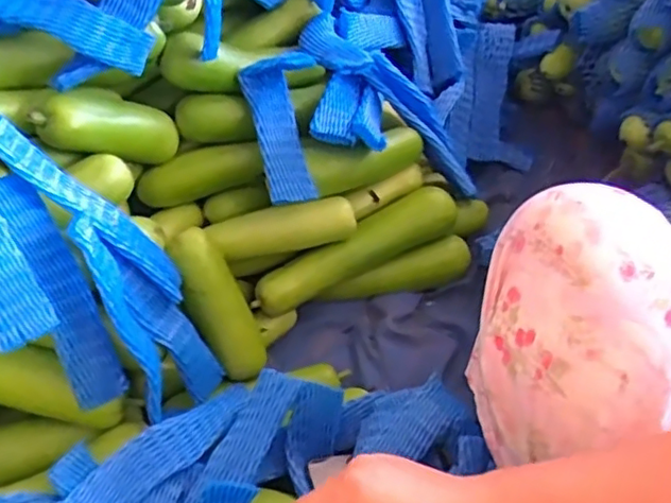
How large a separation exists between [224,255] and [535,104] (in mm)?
593

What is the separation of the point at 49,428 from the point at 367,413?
337mm

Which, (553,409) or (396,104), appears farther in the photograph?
(396,104)

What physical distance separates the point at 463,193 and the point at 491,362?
1.455 ft

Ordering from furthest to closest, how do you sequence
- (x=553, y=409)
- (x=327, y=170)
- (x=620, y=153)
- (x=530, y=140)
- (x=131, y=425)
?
(x=530, y=140) > (x=620, y=153) > (x=327, y=170) > (x=131, y=425) > (x=553, y=409)

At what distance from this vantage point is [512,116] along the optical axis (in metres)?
1.024

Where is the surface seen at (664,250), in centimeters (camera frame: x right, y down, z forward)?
(21.7, 0.0, 42.7)

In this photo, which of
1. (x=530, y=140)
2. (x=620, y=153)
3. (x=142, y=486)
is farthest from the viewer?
(x=530, y=140)

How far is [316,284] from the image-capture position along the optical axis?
78.8cm

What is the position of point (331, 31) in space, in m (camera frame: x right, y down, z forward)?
(-0.005, -0.268, 0.780)

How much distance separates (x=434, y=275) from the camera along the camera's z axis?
0.843 meters

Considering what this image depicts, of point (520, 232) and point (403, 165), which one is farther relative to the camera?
point (403, 165)

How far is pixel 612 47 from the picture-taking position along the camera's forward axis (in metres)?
0.861

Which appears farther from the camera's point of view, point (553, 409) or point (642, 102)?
point (642, 102)

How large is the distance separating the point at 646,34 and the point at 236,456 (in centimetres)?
66.8

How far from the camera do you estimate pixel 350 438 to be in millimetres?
685

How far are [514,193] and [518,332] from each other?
0.559 m

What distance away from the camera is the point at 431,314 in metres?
0.826

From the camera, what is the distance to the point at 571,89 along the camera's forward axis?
0.961 metres

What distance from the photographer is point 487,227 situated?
91.6cm

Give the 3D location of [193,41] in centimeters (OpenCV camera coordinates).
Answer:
(-15.6, -23.1, 70.6)

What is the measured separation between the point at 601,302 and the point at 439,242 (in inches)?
16.66

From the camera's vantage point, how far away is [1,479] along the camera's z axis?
2.109 ft
